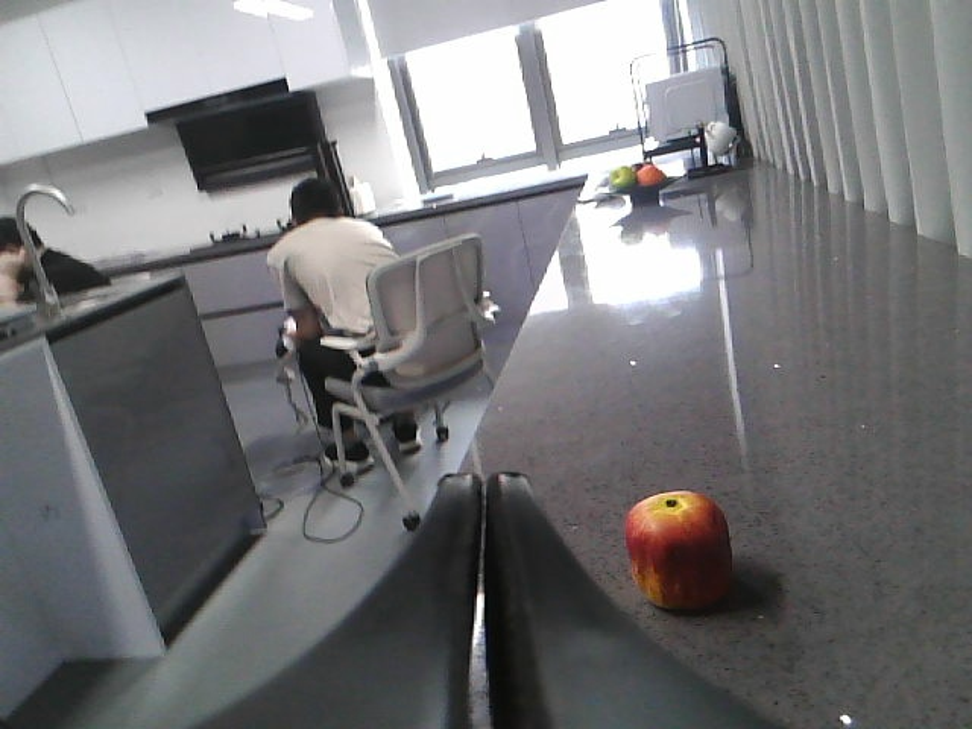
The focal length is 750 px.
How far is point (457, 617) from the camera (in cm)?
8.3
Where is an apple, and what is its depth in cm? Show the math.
Position in the image: (676, 530)
Edges: (671, 493), (687, 610)
Span in the image = √((687 − 671)² + (610 − 493)²) = 118 px
Actual span ≈ 7.3 cm
Distance from the camera = focal length × actual span ÷ span in the image = 750 × 7.3 ÷ 118 = 46.4 cm
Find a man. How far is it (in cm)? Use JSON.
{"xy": [322, 261], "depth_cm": 245.1}
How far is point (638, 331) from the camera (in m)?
1.070
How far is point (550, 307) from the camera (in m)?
1.323
